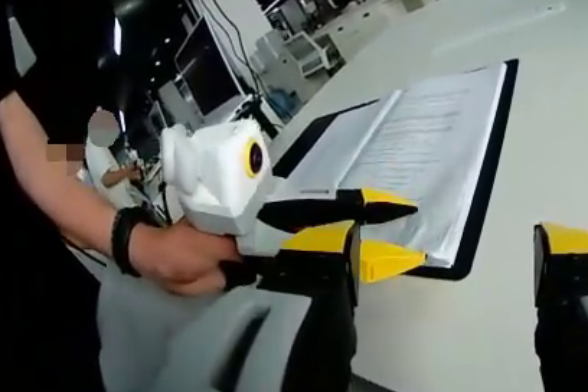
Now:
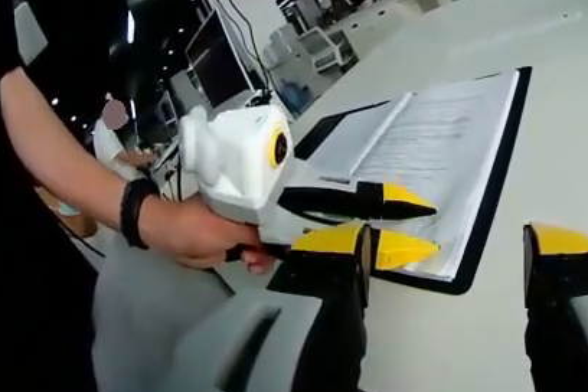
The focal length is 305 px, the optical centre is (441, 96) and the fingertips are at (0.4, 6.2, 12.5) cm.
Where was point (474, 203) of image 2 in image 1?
[469, 191]
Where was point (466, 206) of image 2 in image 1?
[460, 194]
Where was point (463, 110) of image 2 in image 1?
[453, 104]
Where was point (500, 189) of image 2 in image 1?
[493, 176]
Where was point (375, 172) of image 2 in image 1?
[367, 169]
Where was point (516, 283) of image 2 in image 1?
[526, 277]
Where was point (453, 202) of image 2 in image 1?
[446, 191]
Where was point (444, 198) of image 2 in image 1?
[436, 189]
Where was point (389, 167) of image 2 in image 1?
[383, 162]
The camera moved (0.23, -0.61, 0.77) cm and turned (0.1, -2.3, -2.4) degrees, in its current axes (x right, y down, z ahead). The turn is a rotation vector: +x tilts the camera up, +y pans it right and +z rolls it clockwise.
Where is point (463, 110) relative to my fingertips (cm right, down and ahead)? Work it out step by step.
Same point in image 1: (453, 104)
Lens distortion: small
Without the rotation = (453, 104) rotated by (-0.1, 2.3, 2.4) degrees = (465, 105)
Disparity in y = 105 − 110 = -5 px, too small to triangulate
Depth ≈ 38.6 cm
Right of the camera = (x − centre x) × depth ÷ focal length = (463 − 441) × 38.6 ÷ 305 = 2.8 cm
Down from the camera = (y − centre y) × depth ÷ focal length = (110 − 96) × 38.6 ÷ 305 = 1.8 cm
From the fingertips = (right, down, depth) − fingertips = (2.8, 1.8, 38.6) − (0.4, 6.2, 12.5) = (2.4, -4.4, 26.1) cm
Is that point where the fingertips would close? no
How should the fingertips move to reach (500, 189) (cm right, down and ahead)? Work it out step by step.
Same point in image 1: (493, 176)
Lens distortion: small
Without the rotation = (493, 176) rotated by (-0.1, 2.3, 2.4) degrees = (502, 180)
Disparity in y = 180 − 189 = -9 px, too small to triangulate
Depth ≈ 25.0 cm
Right of the camera ≈ 5.1 cm
Down from the camera ≈ 8.0 cm
From the fingertips = (right, down, depth) − fingertips = (5.1, 8.0, 25.0) − (0.4, 6.2, 12.5) = (4.7, 1.8, 12.5) cm
Is that point where the fingertips would close? no
